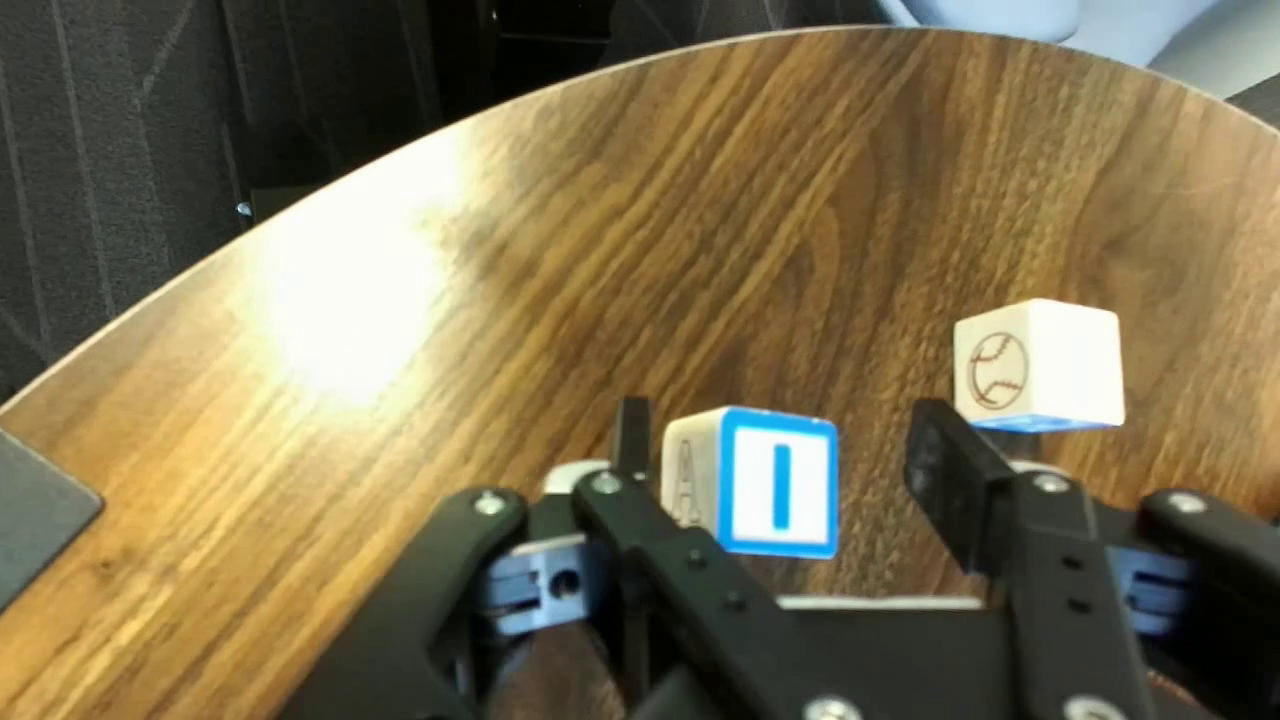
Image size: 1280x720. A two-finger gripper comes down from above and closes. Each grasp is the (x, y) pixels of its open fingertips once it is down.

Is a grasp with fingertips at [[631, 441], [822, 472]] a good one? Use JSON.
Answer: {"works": true}

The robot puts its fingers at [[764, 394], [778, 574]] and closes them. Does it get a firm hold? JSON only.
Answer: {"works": true}

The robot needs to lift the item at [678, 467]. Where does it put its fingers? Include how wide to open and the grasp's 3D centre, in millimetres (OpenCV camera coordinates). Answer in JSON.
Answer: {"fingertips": [[620, 347], [852, 583]], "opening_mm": 83, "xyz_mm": [23, 26, 178]}

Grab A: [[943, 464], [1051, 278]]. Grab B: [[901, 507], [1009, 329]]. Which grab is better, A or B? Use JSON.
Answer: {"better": "A", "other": "finger_hits_object"}

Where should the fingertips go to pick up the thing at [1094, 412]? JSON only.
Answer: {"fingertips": [[963, 468], [1050, 290]]}

